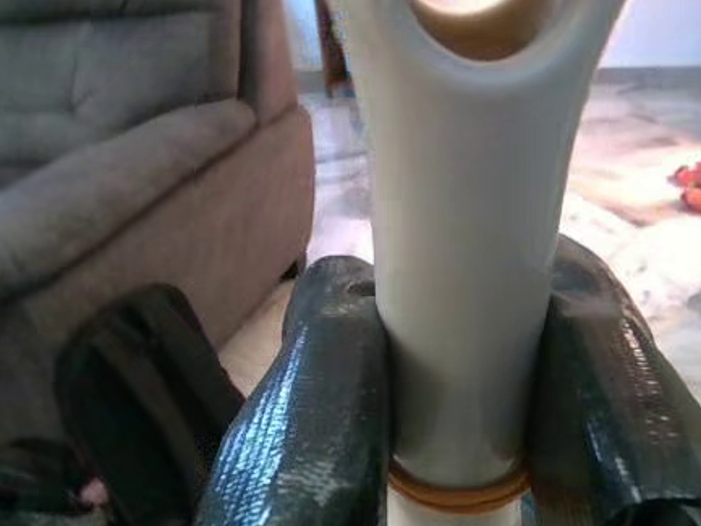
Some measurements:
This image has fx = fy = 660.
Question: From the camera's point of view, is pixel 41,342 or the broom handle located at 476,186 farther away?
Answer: Pixel 41,342.

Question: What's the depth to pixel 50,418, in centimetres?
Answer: 97.8 centimetres.

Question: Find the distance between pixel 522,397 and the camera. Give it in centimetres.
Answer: 8.2 centimetres.

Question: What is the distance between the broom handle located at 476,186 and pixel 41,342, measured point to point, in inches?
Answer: 38.0 inches.

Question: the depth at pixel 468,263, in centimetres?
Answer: 6.8 centimetres.

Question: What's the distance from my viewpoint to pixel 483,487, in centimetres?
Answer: 8.8 centimetres.

